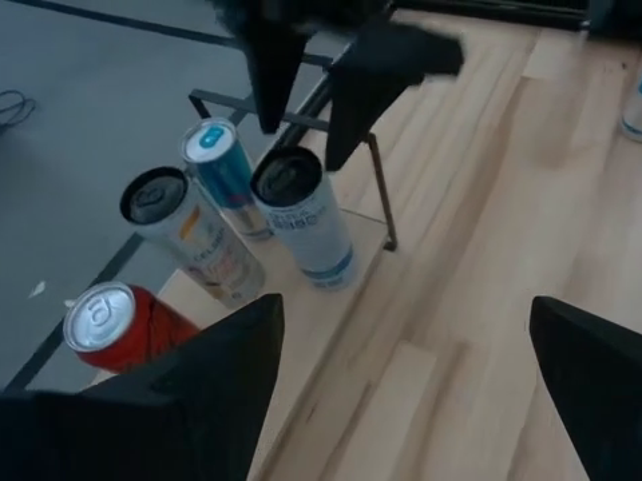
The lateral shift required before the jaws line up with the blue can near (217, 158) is 14.9 centimeters to the left.
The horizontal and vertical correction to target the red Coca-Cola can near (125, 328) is 19.3 centimeters to the left and 10.6 centimeters down.
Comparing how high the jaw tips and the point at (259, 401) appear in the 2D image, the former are higher.
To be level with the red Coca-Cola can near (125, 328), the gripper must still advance 17.2 centimeters.
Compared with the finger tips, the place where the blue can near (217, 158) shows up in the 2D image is higher.
